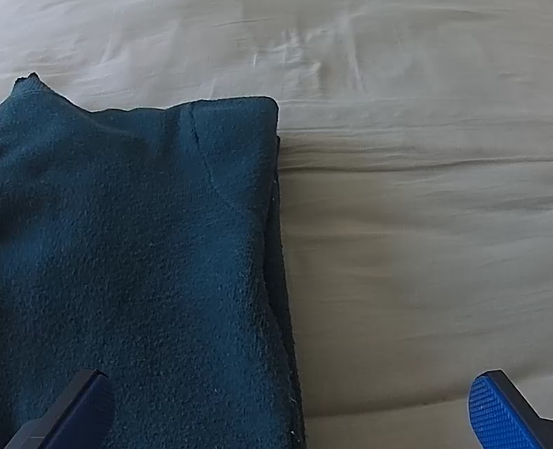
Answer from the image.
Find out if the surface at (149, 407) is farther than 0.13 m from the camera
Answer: Yes.
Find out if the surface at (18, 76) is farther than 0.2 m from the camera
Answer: Yes.
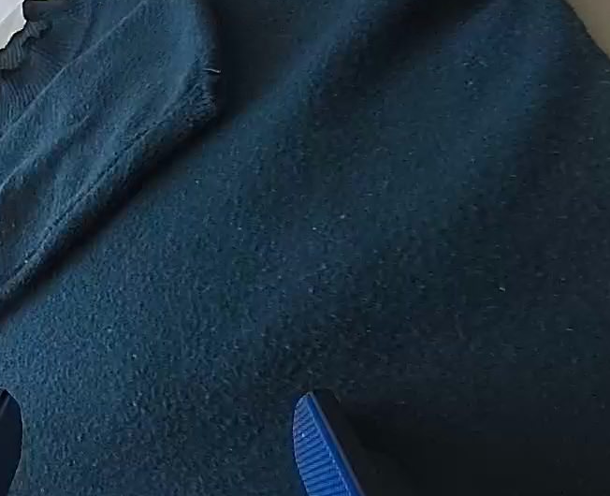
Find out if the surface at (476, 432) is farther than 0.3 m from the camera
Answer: No.
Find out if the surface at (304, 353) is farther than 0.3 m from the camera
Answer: No.
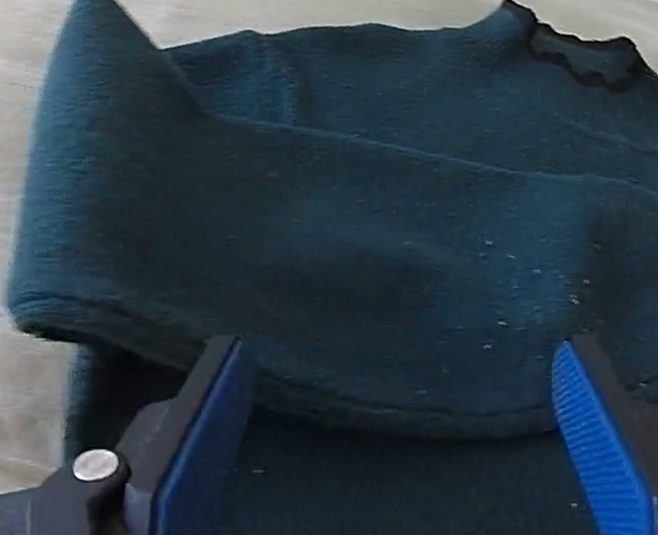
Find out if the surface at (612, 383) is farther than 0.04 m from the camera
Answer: Yes.
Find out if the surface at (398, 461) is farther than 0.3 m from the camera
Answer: No.
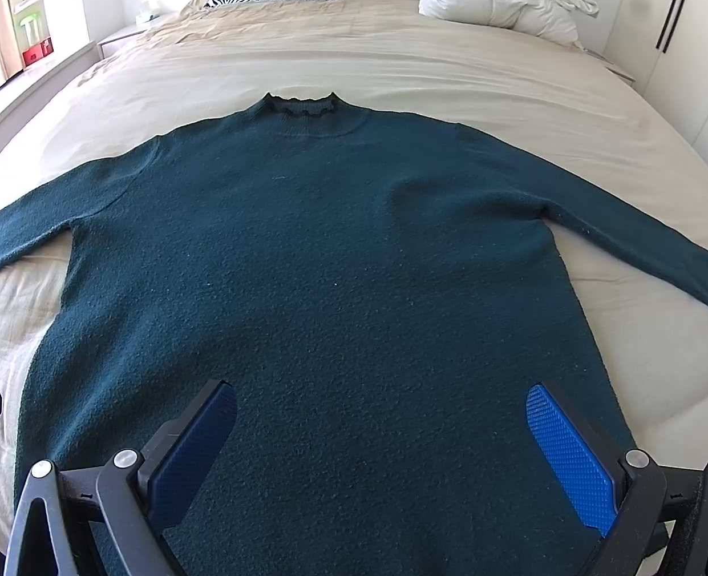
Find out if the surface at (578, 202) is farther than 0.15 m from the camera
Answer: Yes.
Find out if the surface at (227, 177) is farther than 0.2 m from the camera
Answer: Yes.
